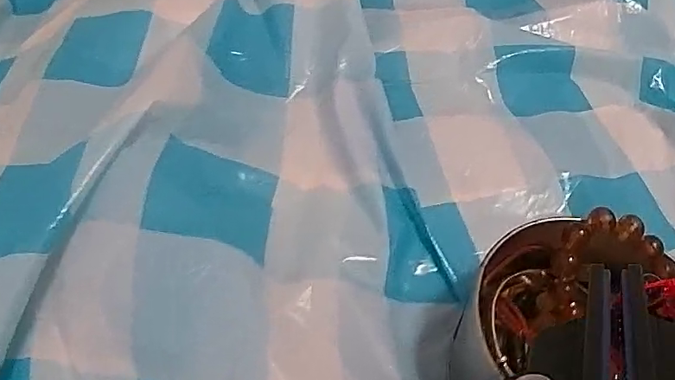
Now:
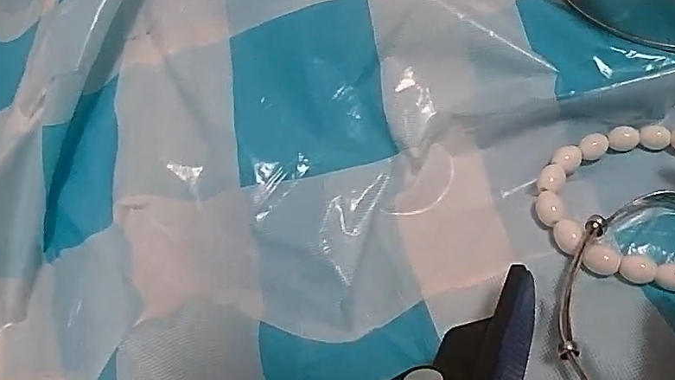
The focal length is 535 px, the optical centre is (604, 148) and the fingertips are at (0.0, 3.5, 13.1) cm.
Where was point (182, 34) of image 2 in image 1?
[90, 349]
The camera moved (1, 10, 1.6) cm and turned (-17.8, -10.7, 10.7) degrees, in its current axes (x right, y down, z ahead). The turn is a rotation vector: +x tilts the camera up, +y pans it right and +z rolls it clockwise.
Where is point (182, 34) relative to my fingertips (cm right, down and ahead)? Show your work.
Match in image 1: (90, 349)
Lens distortion: too large to triangulate
Depth by eye: about 14.5 cm
Right of the camera: about -15.2 cm
Down from the camera: about -4.1 cm
Offset = (right, down, depth) - fingertips = (-15.2, -4.1, 14.5) - (0.0, 3.5, 13.1) = (-15.2, -7.6, 1.4) cm
Would the fingertips close on that exact spot? no
